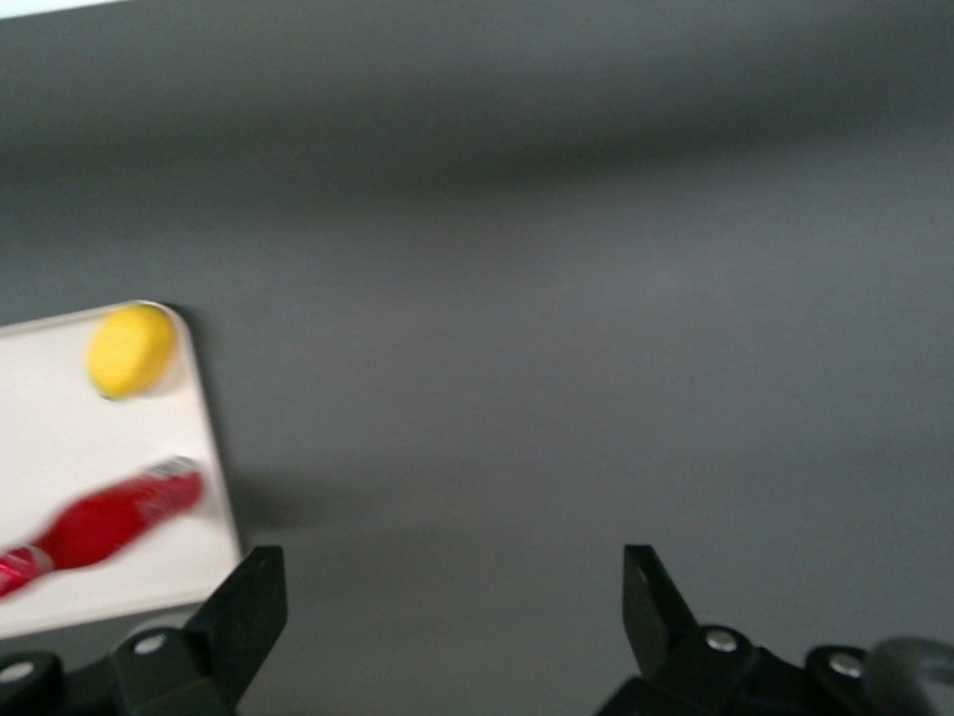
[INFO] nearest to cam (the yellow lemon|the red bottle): the red bottle
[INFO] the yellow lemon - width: 7.8 centimetres
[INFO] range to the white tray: 50.7 centimetres
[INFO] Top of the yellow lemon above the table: 4.0 centimetres
